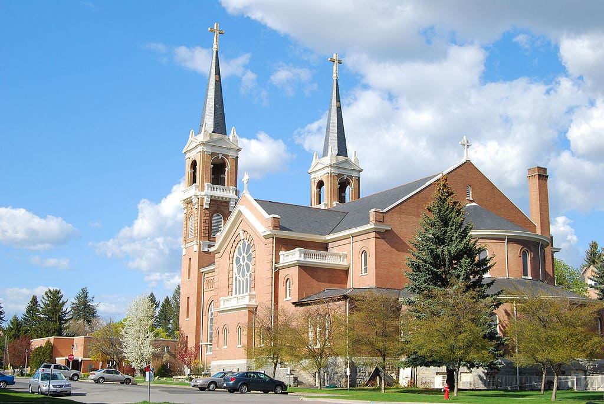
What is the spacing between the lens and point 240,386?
42.9 m

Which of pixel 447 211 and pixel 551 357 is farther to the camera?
pixel 447 211

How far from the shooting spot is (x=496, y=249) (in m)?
53.1

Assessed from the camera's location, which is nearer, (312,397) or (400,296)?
(312,397)

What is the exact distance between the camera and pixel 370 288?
52625 mm

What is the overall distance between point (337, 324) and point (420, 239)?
769 centimetres

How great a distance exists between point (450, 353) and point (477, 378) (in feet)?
27.8

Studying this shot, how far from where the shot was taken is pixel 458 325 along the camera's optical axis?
38875 mm

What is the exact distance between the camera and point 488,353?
3947 cm

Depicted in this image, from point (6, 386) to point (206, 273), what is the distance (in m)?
29.2

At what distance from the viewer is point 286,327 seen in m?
49.3

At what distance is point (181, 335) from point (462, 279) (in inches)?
1679

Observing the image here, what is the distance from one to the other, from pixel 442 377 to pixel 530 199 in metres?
22.0

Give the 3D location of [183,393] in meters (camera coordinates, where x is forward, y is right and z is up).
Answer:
(39.97, -6.63, -10.69)

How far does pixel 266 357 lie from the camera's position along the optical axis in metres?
50.4

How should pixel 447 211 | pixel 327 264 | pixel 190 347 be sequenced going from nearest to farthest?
pixel 447 211 → pixel 327 264 → pixel 190 347

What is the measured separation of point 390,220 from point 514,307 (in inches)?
546

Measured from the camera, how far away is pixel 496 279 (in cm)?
5091

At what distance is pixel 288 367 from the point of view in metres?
52.3

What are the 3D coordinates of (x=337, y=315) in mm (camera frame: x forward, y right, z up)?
(47094, 2305, -7478)

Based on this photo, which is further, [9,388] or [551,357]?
[9,388]

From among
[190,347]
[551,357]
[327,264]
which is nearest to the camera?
[551,357]

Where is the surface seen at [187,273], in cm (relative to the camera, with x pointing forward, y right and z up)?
(7925, -1262, -789)
